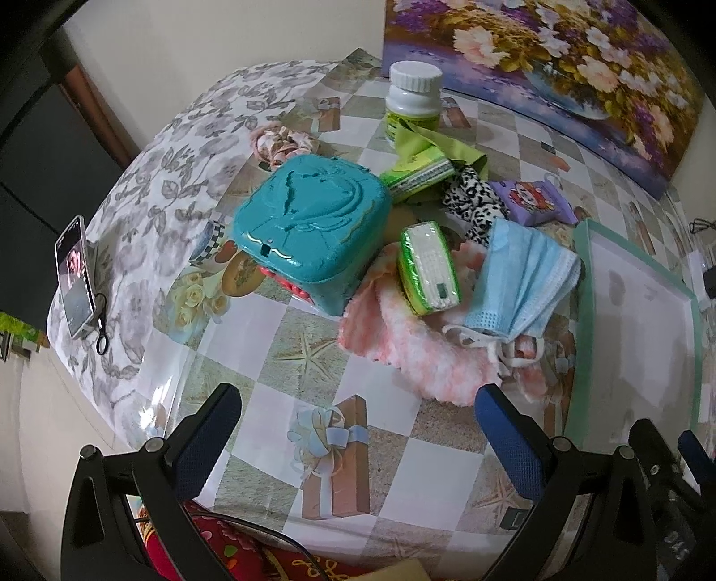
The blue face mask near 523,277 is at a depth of 16 cm.
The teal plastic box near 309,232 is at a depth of 14 cm.
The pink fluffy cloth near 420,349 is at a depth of 16 cm.
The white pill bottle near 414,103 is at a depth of 20 cm.
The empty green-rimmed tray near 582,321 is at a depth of 19 cm.
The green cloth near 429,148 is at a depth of 20 cm.
